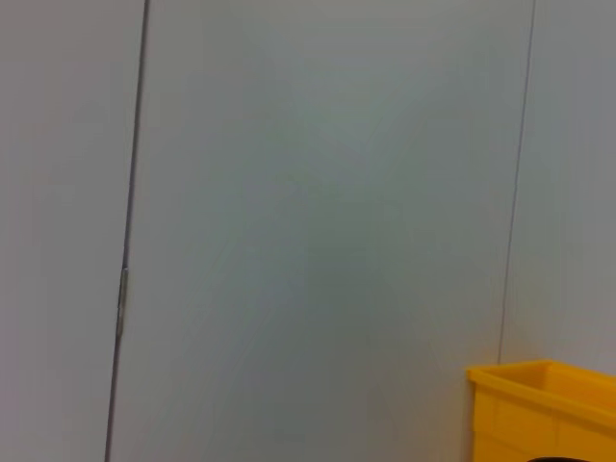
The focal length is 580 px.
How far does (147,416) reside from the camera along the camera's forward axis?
0.421 m

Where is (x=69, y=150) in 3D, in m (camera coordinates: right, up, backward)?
(-0.149, 0.053, -0.379)

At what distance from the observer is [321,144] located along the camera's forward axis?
48.0 centimetres

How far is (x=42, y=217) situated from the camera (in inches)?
14.74

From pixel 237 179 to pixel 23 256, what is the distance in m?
0.155

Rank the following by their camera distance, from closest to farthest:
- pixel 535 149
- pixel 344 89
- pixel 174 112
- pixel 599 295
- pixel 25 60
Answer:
1. pixel 25 60
2. pixel 174 112
3. pixel 344 89
4. pixel 535 149
5. pixel 599 295

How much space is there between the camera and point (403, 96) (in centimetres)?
52.0

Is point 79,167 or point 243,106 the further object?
point 243,106

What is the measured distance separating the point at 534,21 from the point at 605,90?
156 mm

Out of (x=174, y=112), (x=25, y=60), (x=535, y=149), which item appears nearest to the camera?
(x=25, y=60)

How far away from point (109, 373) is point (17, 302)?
78mm

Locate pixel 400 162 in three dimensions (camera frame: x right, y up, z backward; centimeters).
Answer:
(8.8, 6.3, -52.0)

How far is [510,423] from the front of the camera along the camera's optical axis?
549 millimetres

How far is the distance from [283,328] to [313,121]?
0.556 ft

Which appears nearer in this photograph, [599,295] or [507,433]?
[507,433]

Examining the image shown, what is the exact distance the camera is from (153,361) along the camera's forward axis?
42.0cm

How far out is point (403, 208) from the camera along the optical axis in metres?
0.525

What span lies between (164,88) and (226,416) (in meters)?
0.249

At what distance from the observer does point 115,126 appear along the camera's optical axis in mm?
393

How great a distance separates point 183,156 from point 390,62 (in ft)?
0.683

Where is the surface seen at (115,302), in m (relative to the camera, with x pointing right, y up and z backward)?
(-0.128, -0.047, -0.403)

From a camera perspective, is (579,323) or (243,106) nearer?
(243,106)

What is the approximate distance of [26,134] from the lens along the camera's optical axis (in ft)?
1.198
